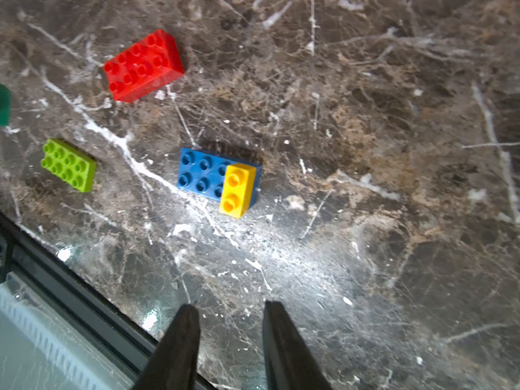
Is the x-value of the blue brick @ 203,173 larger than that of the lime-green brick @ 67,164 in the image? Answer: yes
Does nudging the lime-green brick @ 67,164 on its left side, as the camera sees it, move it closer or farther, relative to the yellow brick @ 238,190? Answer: closer
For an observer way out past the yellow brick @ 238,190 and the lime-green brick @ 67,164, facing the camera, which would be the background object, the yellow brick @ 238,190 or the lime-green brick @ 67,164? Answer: the yellow brick
